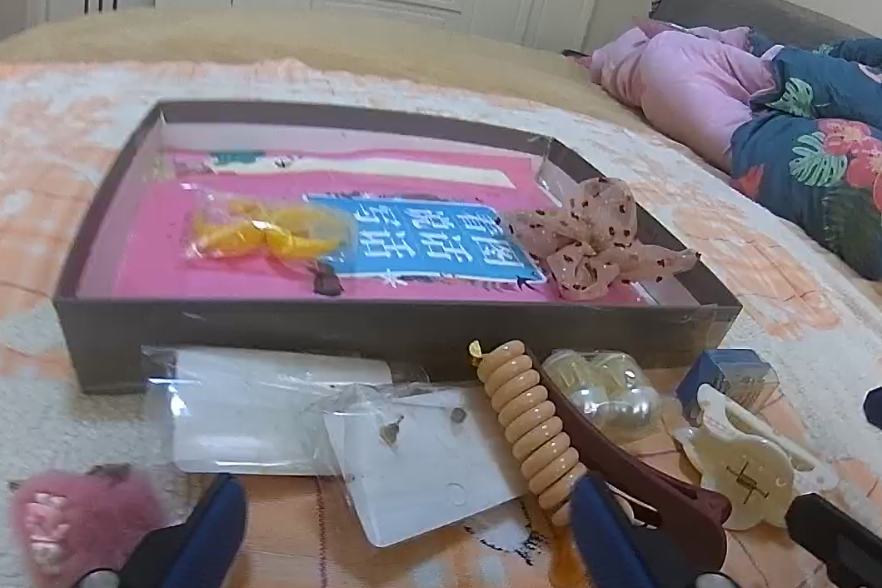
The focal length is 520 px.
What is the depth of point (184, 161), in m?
0.294
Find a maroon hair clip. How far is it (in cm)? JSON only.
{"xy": [648, 489], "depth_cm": 13.6}
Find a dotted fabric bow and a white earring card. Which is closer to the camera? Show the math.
Dotted fabric bow: at (598, 235), depth ≈ 27.1 cm
White earring card: at (431, 480), depth ≈ 13.8 cm
Depths: 13.8 < 27.1
Closer: white earring card
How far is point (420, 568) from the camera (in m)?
0.131
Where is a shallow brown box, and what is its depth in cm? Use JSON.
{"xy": [273, 322], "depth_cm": 15.2}
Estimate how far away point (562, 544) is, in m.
0.143
